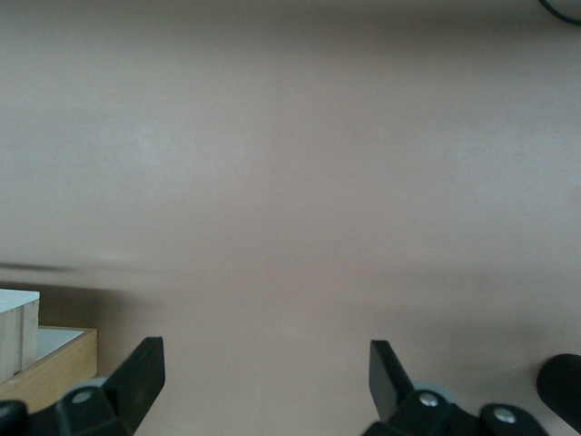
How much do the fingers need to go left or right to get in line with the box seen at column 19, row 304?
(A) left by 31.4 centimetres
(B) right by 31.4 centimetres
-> A
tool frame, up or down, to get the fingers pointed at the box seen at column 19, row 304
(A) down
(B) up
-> A
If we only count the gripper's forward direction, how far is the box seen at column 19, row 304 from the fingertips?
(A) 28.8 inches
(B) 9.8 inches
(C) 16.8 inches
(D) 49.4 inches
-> B
